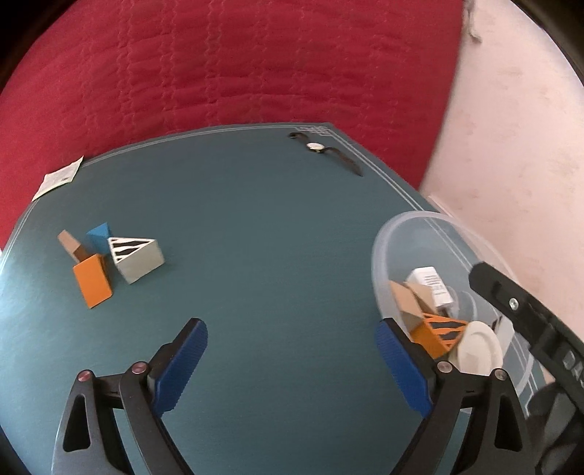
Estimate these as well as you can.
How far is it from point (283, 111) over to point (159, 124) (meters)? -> 0.289 meters
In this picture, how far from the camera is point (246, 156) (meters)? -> 0.331 meters
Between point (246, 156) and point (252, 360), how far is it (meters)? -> 0.302 meters
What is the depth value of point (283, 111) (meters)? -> 0.457 meters
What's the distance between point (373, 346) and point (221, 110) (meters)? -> 0.518 meters
